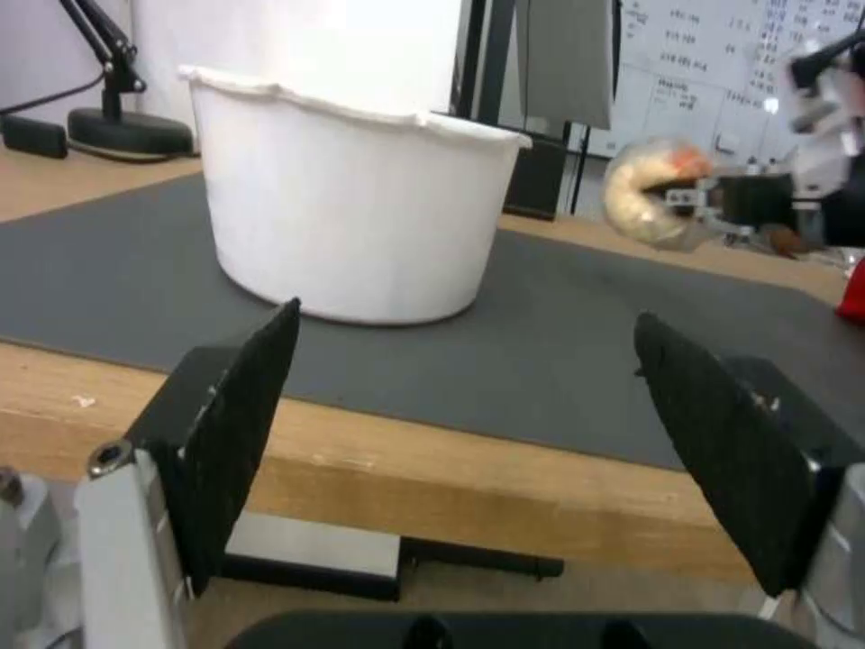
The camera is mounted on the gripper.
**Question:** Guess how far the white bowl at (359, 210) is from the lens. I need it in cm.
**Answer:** About 23.8 centimetres

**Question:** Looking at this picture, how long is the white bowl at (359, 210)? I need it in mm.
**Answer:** About 182 millimetres

